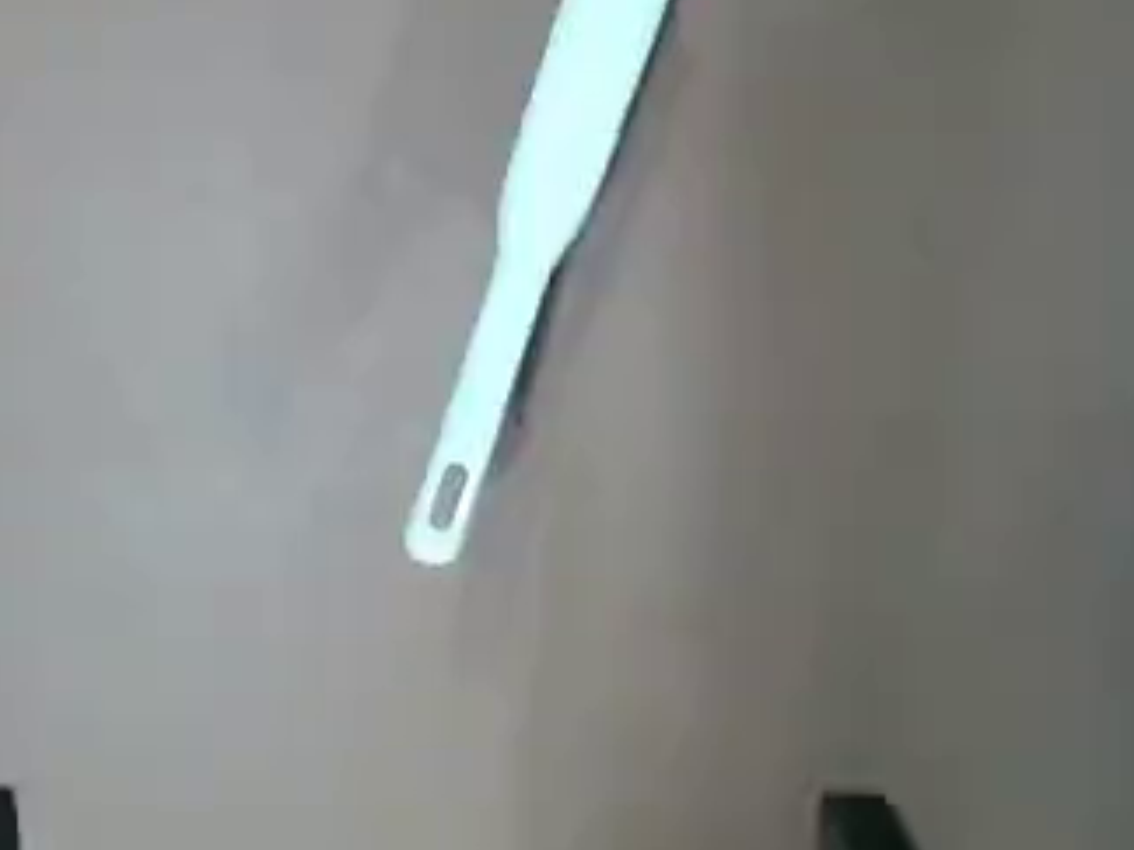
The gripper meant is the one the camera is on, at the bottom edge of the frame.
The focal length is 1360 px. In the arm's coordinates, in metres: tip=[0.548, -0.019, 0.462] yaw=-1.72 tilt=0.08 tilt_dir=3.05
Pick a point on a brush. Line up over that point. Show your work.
Brush: at (533, 215)
Where the gripper would land: (491, 294)
Error right in the picture ≈ 0.017 m
Error up in the picture ≈ 0.033 m
Picture right, in the arm's axes = (cos(yaw), sin(yaw)) = (cos(-1.72), sin(-1.72)) = (-0.149, -0.989)
Picture up, in the arm's axes = (-sin(yaw), cos(yaw)) = (0.989, -0.149)
Move = error right × picture right + error up × picture up = 0.017 × (-0.149, -0.989) + 0.033 × (0.989, -0.149) = (0.030, -0.022) m
New position = tip + move = (0.548, -0.019) + (0.030, -0.022) = (0.578, -0.041) m
Length of the move = √(0.030² + (-0.022)²) = 0.037 m
Lined up to begin with (within 0.02 m)? 0.037 ≥ 0.02, so no
